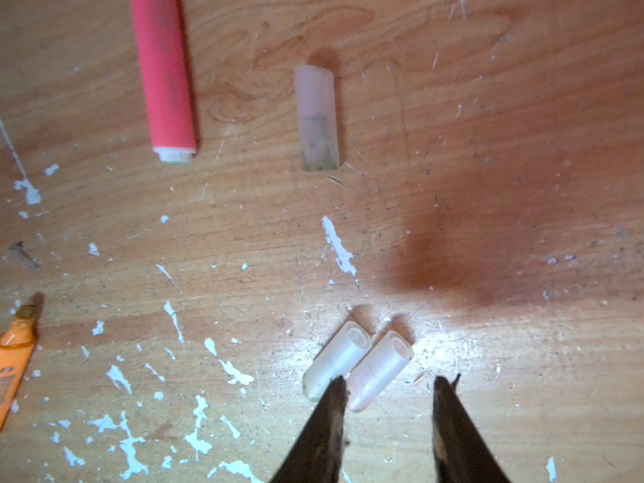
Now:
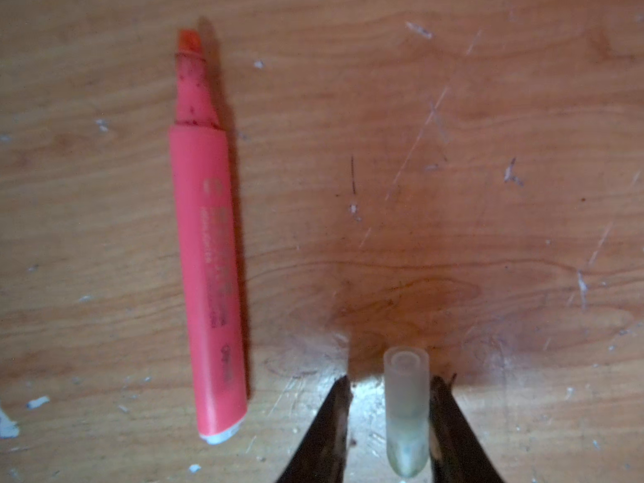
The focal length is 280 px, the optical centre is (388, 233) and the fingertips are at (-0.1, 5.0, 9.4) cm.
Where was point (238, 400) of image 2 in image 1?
[185, 130]
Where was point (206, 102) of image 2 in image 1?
out of view
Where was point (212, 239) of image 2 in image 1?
out of view
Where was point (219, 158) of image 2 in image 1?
out of view
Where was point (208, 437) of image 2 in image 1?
[160, 149]
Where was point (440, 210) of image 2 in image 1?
out of view
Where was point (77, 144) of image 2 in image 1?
out of view
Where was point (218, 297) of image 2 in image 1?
[160, 29]
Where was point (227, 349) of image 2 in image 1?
[171, 75]
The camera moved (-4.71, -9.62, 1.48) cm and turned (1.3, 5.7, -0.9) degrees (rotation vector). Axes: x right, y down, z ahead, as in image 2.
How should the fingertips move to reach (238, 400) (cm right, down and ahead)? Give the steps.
Same point in image 1: (185, 130)
Lens distortion: small
Without the rotation = (185, 130) rotated by (-1.3, -5.7, 0.9) degrees = (143, 125)
Shift in y = 125 − 400 = -275 px
Pixels from centre = 125 − 233 = -108 px
Depth = (focal length × move down − pixels from centre × move ahead) ÷ shift = (280 × (-9.62) − (-108) × 1.48) ÷ (-275) = (-2693.6 − (-159.84)) ÷ (-275) = -2533.76 ÷ (-275) = 9.2 cm
Right of the camera ≈ -4.9 cm
Down from the camera ≈ 5.2 cm
Offset = (right, down, depth) − fingertips = (-4.9, 5.2, 9.2) − (-0.1, 5.0, 9.4) = (-4.8, 0.2, -0.2) cm
Would the fingertips close on that exact spot? maybe
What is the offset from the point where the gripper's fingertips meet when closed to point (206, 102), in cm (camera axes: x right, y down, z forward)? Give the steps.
Same point in image 1: out of view, so can't triangulate
Depth by eye ≈ 8.3 cm
Right of the camera ≈ -5.5 cm
Down from the camera ≈ -3.6 cm
Offset = (right, down, depth) − fingertips = (-5.5, -3.6, 8.3) − (-0.1, 5.0, 9.4) = (-5.4, -8.6, -1.1) cm
Would the fingertips close on that exact spot? no
